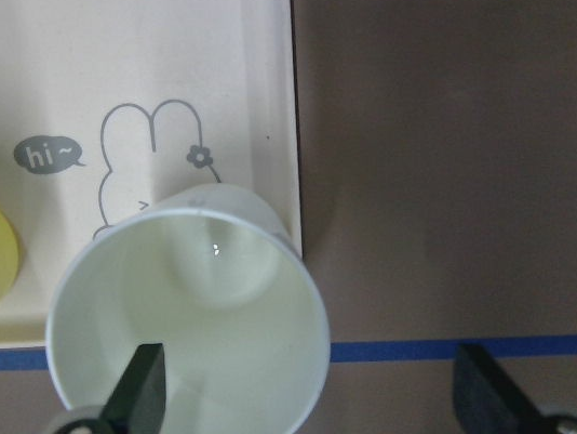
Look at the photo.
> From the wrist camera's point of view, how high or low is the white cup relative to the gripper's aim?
Up 0.007 metres
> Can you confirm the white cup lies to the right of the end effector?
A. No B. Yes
A.
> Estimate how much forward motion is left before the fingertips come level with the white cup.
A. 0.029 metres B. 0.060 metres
B.
